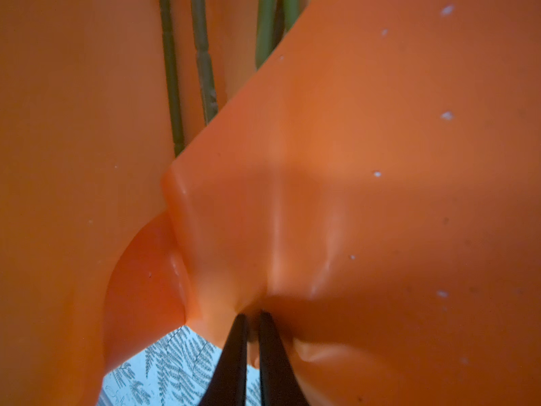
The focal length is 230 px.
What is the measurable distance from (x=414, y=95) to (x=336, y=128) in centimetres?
1.8

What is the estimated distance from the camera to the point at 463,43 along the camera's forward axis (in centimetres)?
5.2

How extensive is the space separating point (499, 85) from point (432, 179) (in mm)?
21

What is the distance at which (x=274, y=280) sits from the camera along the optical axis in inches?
3.69

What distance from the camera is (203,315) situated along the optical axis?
119mm

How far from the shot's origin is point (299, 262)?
8.7cm

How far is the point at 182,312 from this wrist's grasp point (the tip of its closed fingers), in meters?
0.05

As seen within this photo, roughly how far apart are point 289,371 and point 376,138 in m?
0.06

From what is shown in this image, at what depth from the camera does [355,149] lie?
0.208ft

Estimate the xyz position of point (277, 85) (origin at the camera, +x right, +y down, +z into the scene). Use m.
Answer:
(0.002, -0.033, 0.068)

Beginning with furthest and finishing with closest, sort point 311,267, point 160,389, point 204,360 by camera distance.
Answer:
point 160,389 → point 204,360 → point 311,267

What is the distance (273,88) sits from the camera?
6.9cm

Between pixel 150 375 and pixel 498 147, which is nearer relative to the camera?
pixel 498 147

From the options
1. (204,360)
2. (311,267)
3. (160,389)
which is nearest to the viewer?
(311,267)

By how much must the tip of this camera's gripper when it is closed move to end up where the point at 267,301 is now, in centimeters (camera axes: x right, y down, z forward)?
(0.7, -1.0, 0.0)

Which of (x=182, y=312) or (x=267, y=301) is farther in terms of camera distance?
(x=182, y=312)

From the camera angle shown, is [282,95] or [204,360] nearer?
[282,95]

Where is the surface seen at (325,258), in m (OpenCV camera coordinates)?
(0.019, 0.018, 0.082)

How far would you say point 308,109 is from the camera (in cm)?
6.5

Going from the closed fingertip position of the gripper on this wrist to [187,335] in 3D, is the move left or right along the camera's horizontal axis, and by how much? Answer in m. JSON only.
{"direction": "left", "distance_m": 0.040}

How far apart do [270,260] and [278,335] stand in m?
0.03

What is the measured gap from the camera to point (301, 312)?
3.47 inches

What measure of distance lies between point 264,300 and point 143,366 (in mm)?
138

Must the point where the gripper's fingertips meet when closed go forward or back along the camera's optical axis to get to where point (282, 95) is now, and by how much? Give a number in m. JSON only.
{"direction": "back", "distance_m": 0.027}

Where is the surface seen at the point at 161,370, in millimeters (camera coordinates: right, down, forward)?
(-74, 106, 151)

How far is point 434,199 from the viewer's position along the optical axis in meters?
0.06

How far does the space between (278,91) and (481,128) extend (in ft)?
0.16
